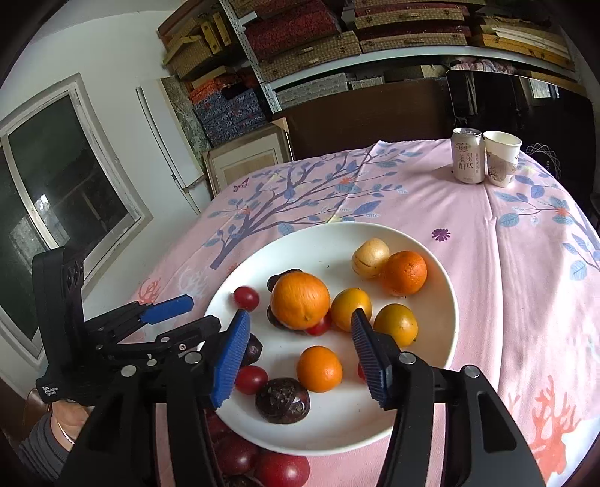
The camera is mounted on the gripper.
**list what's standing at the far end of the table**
a can and a paper cup

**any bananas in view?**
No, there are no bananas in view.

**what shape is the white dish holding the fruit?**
It's round with a raised rim.

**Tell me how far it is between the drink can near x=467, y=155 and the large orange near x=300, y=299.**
35 centimeters

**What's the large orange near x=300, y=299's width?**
5 centimeters

